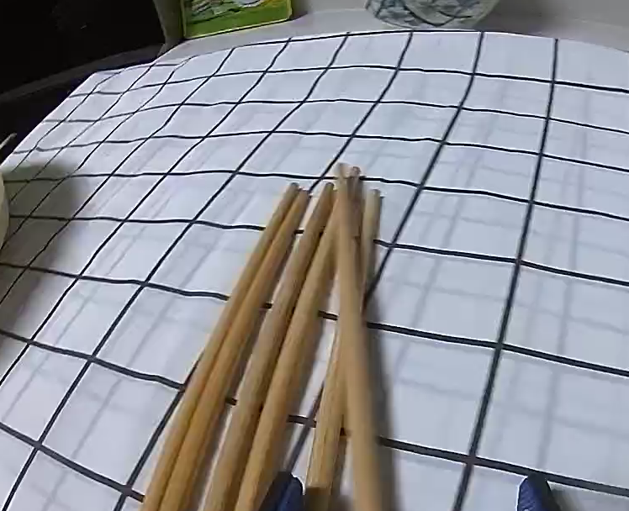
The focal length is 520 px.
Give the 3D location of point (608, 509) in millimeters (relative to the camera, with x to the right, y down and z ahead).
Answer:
(72, 61, 101)

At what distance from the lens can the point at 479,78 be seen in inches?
11.15

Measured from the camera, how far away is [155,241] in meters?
0.230

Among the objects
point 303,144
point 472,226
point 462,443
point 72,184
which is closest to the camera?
point 462,443

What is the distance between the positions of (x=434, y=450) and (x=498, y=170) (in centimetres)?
13.7

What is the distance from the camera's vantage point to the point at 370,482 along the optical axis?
0.400 ft

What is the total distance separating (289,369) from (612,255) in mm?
121

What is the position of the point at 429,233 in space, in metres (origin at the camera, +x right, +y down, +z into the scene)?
(0.043, -0.009, 0.193)

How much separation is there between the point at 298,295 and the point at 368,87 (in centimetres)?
17.1

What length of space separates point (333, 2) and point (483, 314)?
16.77 inches

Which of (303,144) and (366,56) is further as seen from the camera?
(366,56)

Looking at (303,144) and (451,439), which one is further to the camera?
(303,144)

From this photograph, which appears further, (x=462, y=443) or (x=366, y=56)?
(x=366, y=56)

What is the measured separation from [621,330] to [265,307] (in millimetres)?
120

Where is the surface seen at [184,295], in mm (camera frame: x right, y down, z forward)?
(-51, 14, 198)

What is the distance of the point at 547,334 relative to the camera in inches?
5.78

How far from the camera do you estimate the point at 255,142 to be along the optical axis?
277 millimetres

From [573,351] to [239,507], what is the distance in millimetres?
107

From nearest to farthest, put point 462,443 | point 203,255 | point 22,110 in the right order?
1. point 462,443
2. point 203,255
3. point 22,110

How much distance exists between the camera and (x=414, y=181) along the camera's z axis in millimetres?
221

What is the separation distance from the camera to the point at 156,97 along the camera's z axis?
0.373m

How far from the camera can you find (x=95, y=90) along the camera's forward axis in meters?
0.428

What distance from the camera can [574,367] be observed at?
5.33 inches
